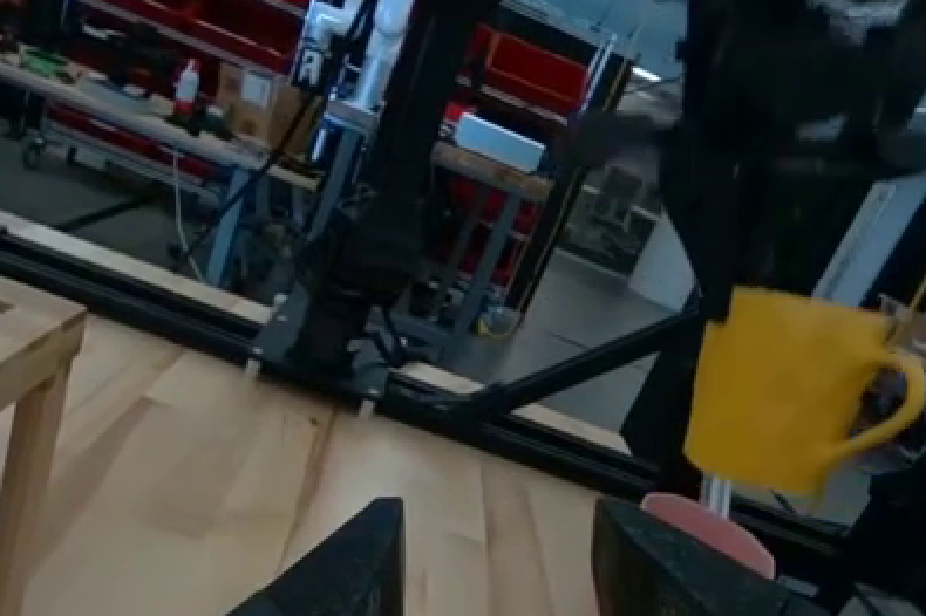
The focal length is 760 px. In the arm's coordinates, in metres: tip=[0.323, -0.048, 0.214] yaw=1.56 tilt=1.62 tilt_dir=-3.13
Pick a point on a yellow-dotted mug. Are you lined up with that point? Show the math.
Yellow-dotted mug: pixel (798, 352)
Where the gripper would land if lowered straight down: below the image
Error right in the image ~ 0.167 m
Error up in the image ~ 0.273 m
Image right, in the arm's axes = (cos(yaw), sin(yaw)) = (cos(1.56), sin(1.56)) = (0.011, 1.000)
Image up, in the arm's axes = (-sin(yaw), cos(yaw)) = (-1.000, 0.011)
Move = error right * image right + error up * image up = 0.167 * (0.011, 1.000) + 0.273 * (-1.000, 0.011) = (-0.271, 0.170) m
New position = tip + move = (0.323, -0.048) + (-0.271, 0.170) = (0.052, 0.122) m
Distance to move = sqrt((-0.271)**2 + 0.170**2) = 0.320 m
Lined up (within 0.02 m)? 0.320 >= 0.02, so no
